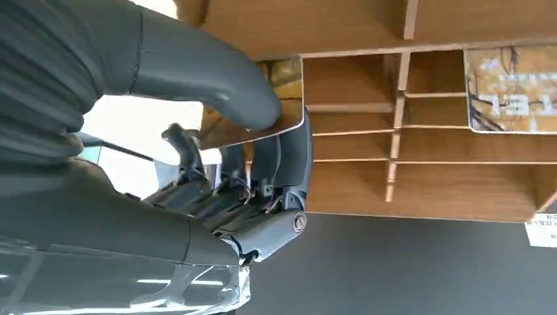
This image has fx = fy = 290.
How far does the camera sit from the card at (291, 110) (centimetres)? 12.8 cm
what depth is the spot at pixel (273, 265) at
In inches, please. 11.9 in
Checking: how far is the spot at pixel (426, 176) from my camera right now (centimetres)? 22.2 cm
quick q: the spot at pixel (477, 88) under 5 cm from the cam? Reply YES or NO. NO
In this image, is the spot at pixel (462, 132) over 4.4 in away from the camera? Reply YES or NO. YES
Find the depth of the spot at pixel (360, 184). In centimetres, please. 23.9 cm
